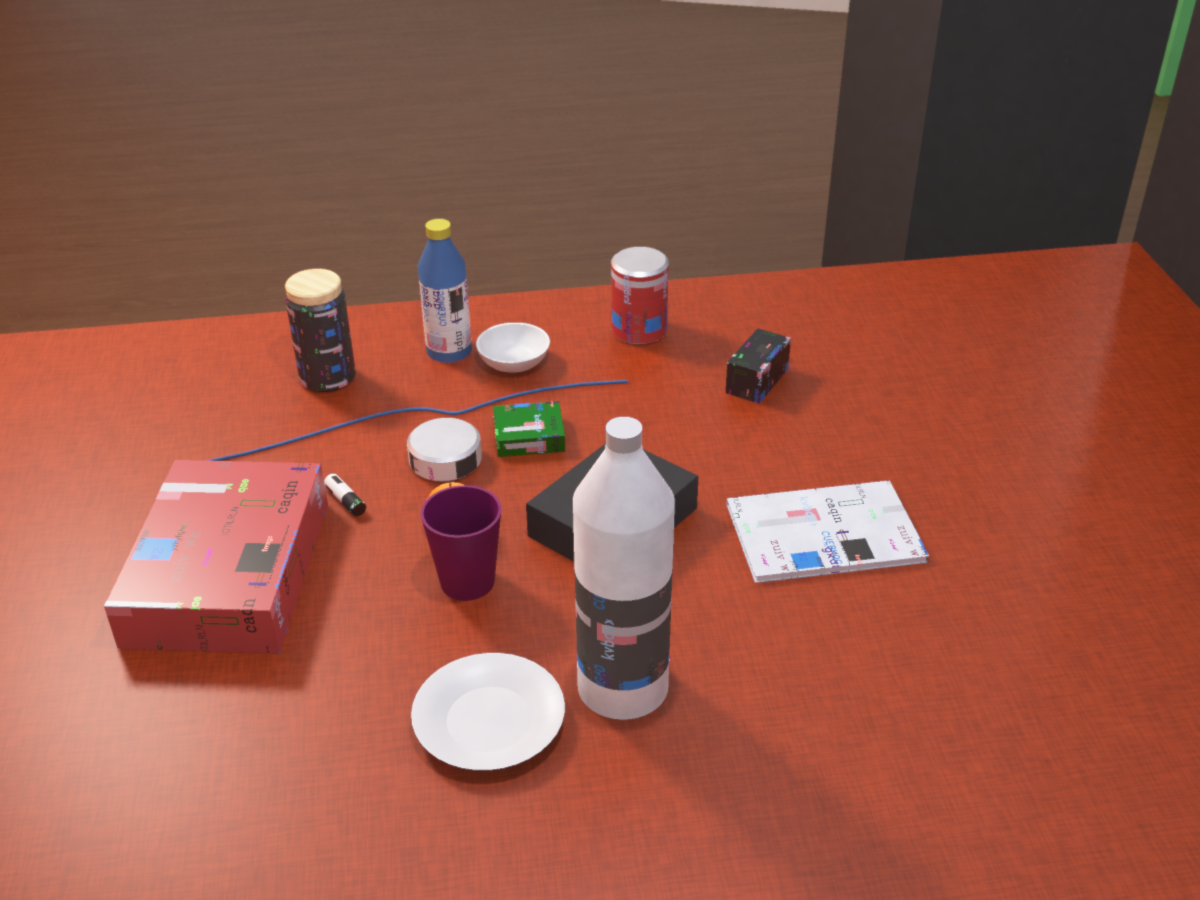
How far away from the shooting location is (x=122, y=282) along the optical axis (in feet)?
10.58

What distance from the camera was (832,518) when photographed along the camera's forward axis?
4.874 feet

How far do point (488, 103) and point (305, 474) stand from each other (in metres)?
2.78

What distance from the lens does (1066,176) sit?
261.6 centimetres

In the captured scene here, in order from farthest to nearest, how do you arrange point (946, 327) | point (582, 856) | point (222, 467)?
point (946, 327) > point (222, 467) > point (582, 856)

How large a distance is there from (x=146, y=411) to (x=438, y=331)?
0.37 m

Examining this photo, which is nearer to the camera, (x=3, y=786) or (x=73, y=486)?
(x=3, y=786)

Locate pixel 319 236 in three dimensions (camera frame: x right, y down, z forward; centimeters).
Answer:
(-70.6, -53.8, 339.8)

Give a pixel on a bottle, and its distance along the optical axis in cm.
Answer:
[444, 296], 169.1 cm

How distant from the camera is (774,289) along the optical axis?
189.0 cm

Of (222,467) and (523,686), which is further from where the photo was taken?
(222,467)

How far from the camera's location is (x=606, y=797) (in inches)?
47.33

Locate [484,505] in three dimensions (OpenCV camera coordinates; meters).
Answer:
(-0.120, 0.057, 1.397)

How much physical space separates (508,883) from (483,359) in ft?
2.49

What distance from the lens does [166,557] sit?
1.37 m

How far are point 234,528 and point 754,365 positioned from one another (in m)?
0.65

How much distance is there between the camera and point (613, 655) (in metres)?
1.22

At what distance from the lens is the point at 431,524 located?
1.39 m

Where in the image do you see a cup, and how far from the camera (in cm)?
(463, 554), 135.0 cm
